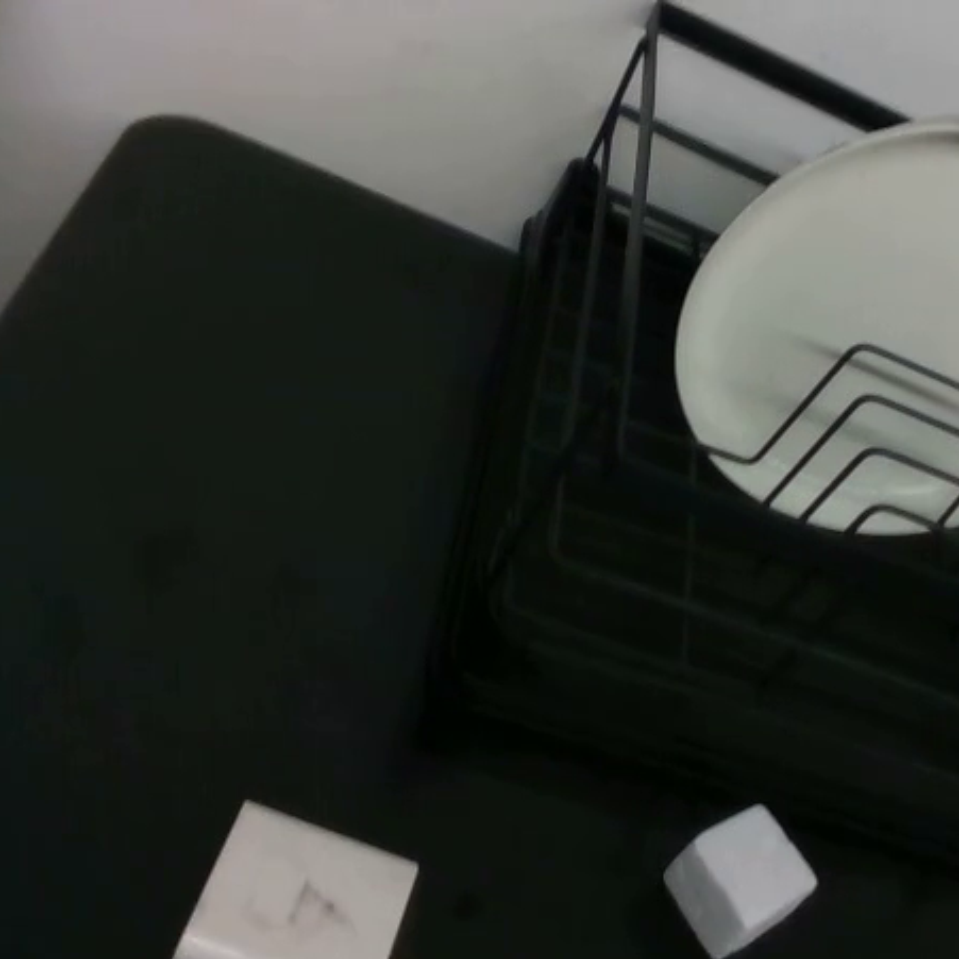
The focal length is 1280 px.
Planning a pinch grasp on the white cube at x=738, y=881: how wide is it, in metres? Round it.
Something like 0.04 metres.
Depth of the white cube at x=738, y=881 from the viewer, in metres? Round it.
Maybe 0.43 metres.
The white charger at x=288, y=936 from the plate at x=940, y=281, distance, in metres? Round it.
roughly 0.35 metres
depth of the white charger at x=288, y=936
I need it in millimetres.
353 millimetres from the camera.
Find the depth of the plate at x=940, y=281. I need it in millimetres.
Close to 526 millimetres.
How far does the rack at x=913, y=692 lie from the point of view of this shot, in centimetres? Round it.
It's 55 centimetres away.
